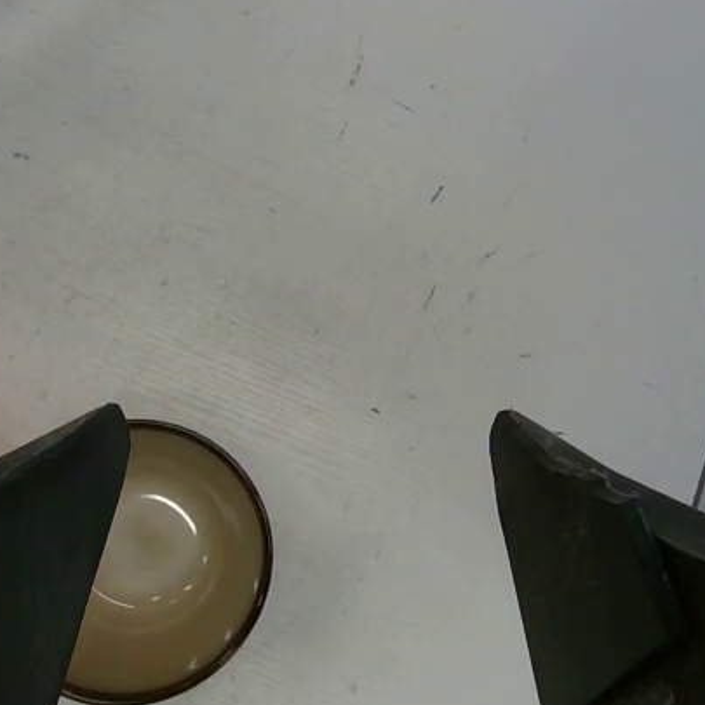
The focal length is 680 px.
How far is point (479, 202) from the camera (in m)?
0.387
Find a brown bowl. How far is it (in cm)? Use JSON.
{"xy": [171, 564], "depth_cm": 32.1}
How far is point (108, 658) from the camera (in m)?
0.284
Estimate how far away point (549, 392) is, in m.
0.380
